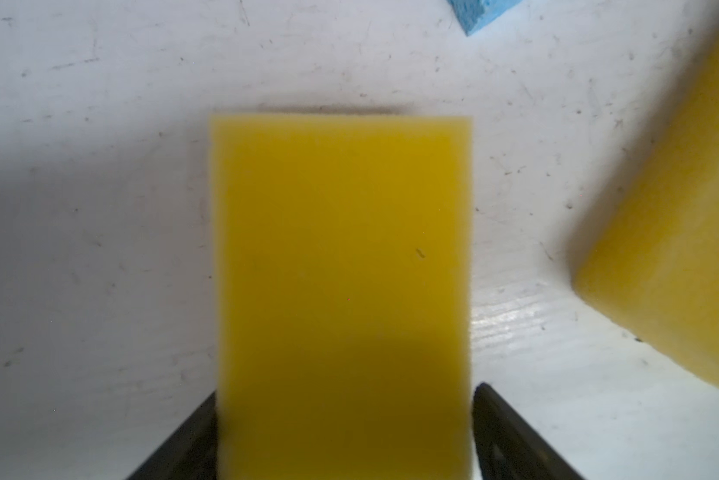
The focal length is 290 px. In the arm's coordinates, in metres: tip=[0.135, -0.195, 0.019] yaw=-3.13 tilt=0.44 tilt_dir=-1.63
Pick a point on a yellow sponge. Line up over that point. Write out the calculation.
Yellow sponge: at (675, 271)
Where the gripper would land: (350, 374)
Offset right in the picture ≈ 0.092 m
Offset up in the picture ≈ 0.039 m
Picture right, in the arm's axes = (cos(yaw), sin(yaw)) = (cos(-3.13), sin(-3.13)) = (-1.000, -0.012)
Picture up, in the arm's axes = (-sin(yaw), cos(yaw)) = (0.012, -1.000)
Move = offset right × picture right + offset up × picture up = 0.092 × (-1.000, -0.012) + 0.039 × (0.012, -1.000) = (-0.092, -0.040) m
Target = tip + move = (0.135, -0.195) + (-0.092, -0.040) = (0.043, -0.235) m
Distance to move = √((-0.092)² + (-0.040)²) = 0.100 m
Lined up before the move (within 0.02 m)? 0.100 ≥ 0.02, so no
